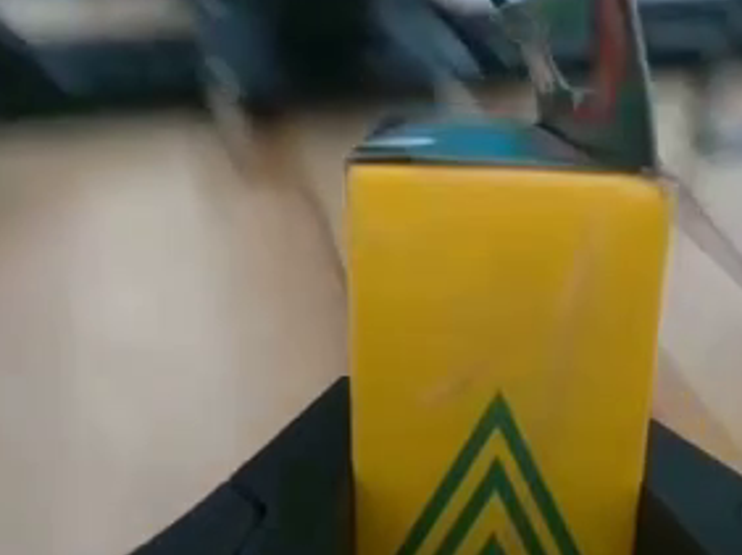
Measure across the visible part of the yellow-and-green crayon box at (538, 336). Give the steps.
True size ≈ 2.5 cm
Edge pixels: (351, 336), (653, 336)
Size in pixels = 653 - 351 = 302 px
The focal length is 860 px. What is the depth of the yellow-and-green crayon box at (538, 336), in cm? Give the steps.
Depth = focal length · true size / size in pixels = 860 · 2.5 / 302 = 7.1 cm
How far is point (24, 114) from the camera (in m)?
0.384
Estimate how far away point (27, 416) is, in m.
0.249
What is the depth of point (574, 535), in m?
0.073
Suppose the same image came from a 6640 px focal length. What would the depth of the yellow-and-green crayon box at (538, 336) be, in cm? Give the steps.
Depth = focal length · true size / size in pixels = 6640 · 2.5 / 302 = 55.0 cm
